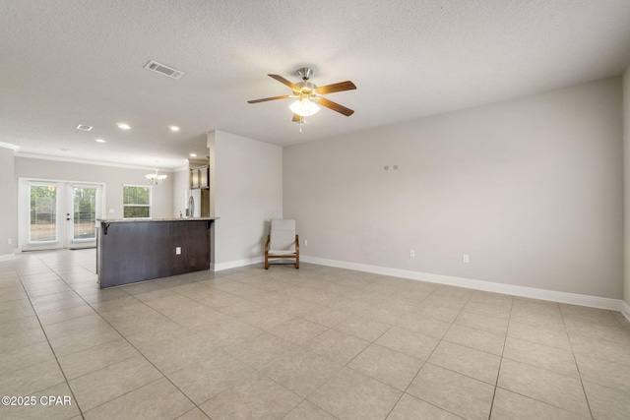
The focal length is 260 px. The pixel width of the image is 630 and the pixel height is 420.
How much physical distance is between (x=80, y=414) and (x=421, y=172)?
4.66 meters

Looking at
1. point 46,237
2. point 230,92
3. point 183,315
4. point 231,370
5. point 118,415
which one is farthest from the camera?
point 46,237

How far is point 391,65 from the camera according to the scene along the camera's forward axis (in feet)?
9.30

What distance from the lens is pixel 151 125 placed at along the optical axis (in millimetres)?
4801

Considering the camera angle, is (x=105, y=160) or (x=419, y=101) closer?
(x=419, y=101)

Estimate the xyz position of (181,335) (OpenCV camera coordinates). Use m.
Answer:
(-1.24, 1.17, 2.46)

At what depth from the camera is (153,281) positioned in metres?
4.39

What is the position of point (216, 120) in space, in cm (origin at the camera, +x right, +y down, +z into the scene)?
(-171, -155, 457)

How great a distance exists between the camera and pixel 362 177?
5.20m

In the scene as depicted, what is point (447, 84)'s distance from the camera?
3260mm

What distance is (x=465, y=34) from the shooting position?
7.71ft

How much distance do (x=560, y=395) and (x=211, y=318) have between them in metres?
2.94

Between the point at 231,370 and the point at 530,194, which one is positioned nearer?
the point at 231,370

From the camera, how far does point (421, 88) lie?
11.0ft

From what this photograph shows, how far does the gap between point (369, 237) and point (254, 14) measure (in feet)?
13.0

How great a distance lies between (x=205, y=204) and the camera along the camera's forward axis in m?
6.23

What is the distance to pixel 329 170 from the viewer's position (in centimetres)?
570

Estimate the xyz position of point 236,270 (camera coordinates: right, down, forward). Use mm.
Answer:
(-1517, 1183, 5133)

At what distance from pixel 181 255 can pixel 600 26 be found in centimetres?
602

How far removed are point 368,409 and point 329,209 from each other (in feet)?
14.2

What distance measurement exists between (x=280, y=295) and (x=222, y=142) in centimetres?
326

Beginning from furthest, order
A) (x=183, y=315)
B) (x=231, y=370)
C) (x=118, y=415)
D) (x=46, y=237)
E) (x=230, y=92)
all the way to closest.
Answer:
(x=46, y=237) > (x=230, y=92) > (x=183, y=315) > (x=231, y=370) > (x=118, y=415)

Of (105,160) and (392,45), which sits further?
(105,160)
